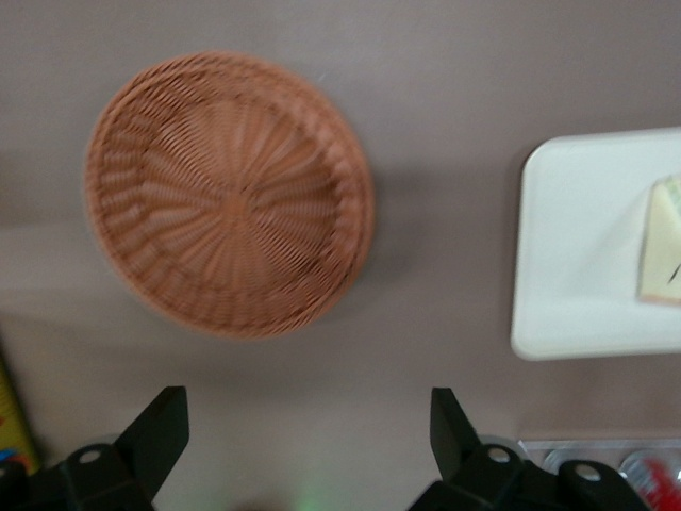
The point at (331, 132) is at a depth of 0.387 m.
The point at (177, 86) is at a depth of 0.388 m.
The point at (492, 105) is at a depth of 0.424 m.
